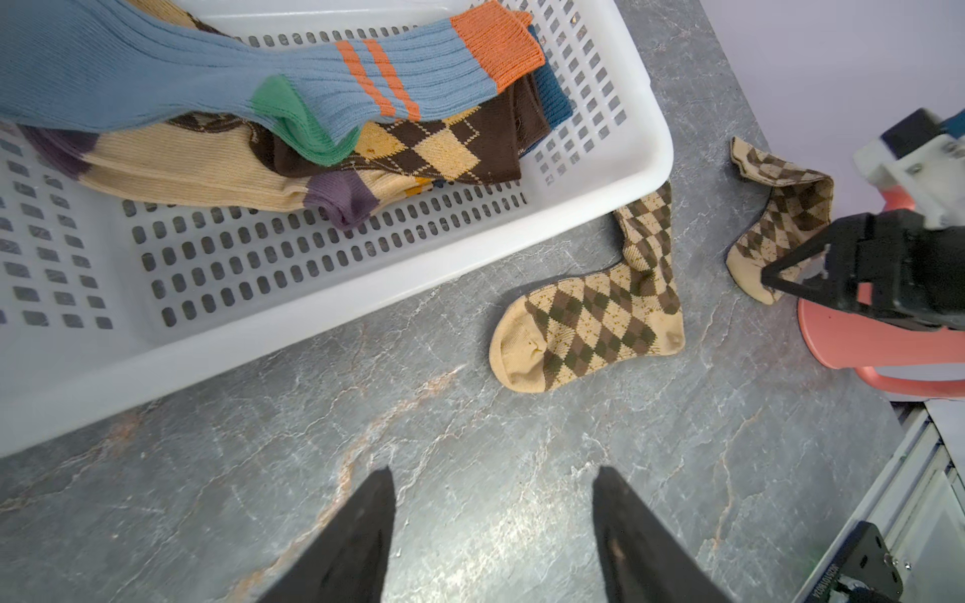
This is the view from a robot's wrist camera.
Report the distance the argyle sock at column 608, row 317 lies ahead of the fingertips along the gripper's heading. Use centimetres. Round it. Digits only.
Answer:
19
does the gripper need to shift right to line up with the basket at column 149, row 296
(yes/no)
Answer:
No.
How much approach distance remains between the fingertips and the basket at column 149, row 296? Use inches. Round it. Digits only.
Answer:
4
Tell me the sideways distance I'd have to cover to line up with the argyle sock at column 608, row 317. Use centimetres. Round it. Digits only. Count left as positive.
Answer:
-10
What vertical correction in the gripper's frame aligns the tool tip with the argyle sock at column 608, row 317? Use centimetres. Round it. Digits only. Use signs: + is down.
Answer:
6
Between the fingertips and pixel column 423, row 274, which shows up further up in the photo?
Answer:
Pixel column 423, row 274.
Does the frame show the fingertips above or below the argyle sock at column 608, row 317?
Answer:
Below.
